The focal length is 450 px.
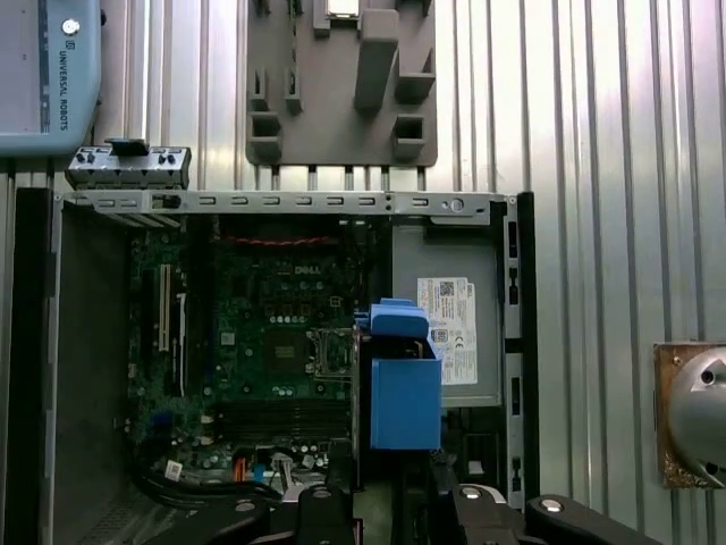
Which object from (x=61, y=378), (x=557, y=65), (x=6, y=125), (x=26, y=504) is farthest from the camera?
(x=557, y=65)

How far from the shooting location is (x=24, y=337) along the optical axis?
0.972 ft

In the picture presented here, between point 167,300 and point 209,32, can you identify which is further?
point 209,32

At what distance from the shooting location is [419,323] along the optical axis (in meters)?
0.133

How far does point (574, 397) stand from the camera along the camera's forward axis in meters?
0.490

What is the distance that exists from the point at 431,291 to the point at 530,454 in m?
0.134

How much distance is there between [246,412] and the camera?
17.62 inches

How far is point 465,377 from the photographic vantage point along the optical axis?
32.5 centimetres

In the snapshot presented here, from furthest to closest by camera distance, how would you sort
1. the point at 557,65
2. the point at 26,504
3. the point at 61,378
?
the point at 557,65
the point at 61,378
the point at 26,504

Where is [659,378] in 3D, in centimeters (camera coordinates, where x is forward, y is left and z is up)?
(49.0, -32.7, -11.1)

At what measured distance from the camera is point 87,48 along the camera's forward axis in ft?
1.454

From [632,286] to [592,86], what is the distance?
233 millimetres

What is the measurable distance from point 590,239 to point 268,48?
0.412 metres

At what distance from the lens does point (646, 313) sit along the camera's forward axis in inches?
19.59

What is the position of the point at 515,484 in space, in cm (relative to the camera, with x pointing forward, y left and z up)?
(31.4, -10.8, -14.6)

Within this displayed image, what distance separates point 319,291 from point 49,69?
350 millimetres

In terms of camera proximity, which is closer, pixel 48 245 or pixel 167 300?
pixel 48 245

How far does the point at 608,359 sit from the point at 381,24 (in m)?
0.413

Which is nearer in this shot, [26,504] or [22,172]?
[26,504]

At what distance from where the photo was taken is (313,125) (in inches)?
19.01

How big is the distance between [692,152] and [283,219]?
1.596 ft

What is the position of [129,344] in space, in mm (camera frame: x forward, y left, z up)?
(449, 235, -67)

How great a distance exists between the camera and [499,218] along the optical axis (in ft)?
1.067
